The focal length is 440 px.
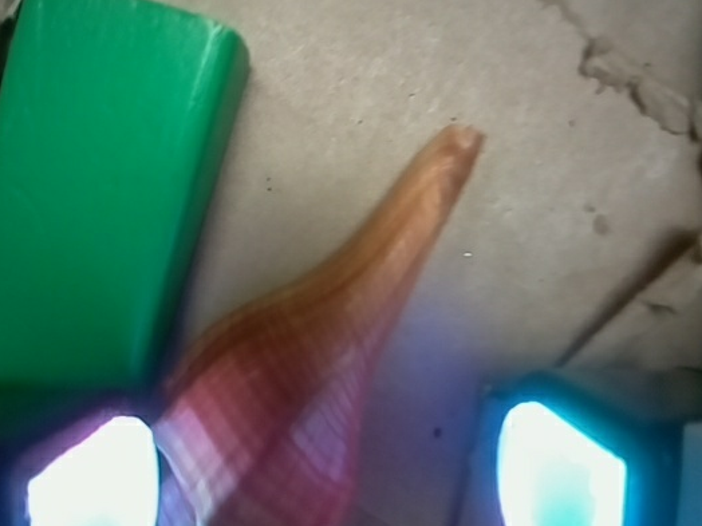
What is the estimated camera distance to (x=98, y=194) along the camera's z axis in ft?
0.193

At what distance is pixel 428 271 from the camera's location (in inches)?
2.88

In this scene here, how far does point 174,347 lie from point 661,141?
0.287 ft

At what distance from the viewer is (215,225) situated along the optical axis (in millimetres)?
70

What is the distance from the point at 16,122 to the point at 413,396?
0.075 m

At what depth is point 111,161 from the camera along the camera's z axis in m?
0.058

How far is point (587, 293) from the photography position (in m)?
0.075

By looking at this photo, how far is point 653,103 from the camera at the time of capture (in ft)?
0.234

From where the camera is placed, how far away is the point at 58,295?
0.199ft

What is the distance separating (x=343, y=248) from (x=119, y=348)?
3.8 cm

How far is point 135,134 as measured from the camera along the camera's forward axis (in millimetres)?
58

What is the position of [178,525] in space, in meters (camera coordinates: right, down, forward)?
(-0.029, 0.045, 0.071)

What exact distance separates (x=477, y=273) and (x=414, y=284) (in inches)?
0.41

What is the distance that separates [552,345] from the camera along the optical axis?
0.249 ft

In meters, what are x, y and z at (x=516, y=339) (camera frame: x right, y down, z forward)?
(0.027, 0.013, 0.075)

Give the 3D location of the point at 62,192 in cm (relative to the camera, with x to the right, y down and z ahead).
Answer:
(-4.1, -1.0, 5.9)

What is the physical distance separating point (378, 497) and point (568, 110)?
2.84 inches

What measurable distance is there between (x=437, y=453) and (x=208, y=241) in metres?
0.053
